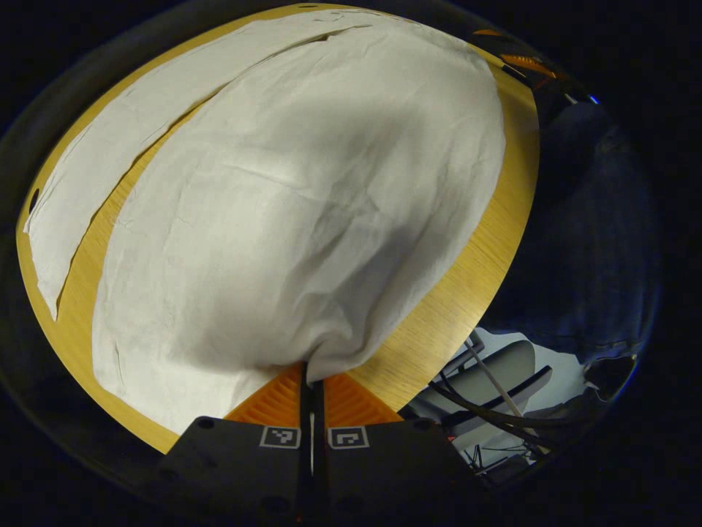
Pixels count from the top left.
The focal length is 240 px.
Find the distance between the wooden table seen at (431,322) and the camera. Give it in centimetres. Leave out the unit.
15.6
Find the distance between point (172,241) and the camera. Give it in centimetres. Leave out the unit.
12.3
Find the distance between point (379,391) and the camera. Give it in centimetres. Leave out the unit.
15.1
Find the distance between point (365,124) and the camera. Give it in centimetres. Leave out the unit.
14.2
Find the distance between point (371,270) and the camera. Give it in centimetres. Leave out the unit.
14.0
Find the distance between point (300,204) and the camera. Give it in centimetres. Leave out the unit.
13.5
